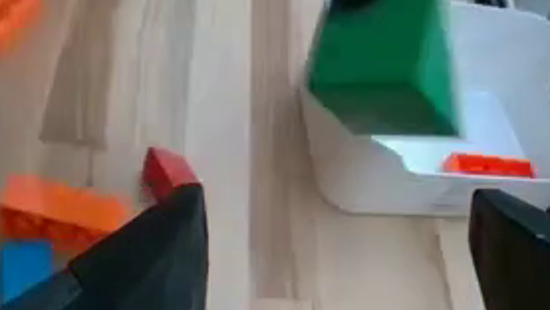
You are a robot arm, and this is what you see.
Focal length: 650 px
Operator: Camera-to-point at (54, 201) range (cm)? Round it.
Robot: Somewhere near 34 cm.
Operator: Looking at this photo, what's the depth of the point at (175, 112) (cm)? Round it.
Robot: Estimated at 44 cm.
Operator: The point at (491, 307) and the point at (38, 181): which one is nearer to the camera?
Robot: The point at (491, 307) is closest.
Operator: Depth estimate for the point at (60, 259), please. [cm] Round it.
Robot: The camera is 35 cm from the point at (60, 259).
Operator: Find the real distance, not the image one, between the point at (54, 201) and the point at (60, 259). [cm] Round it.
Robot: Around 3 cm, point to point.
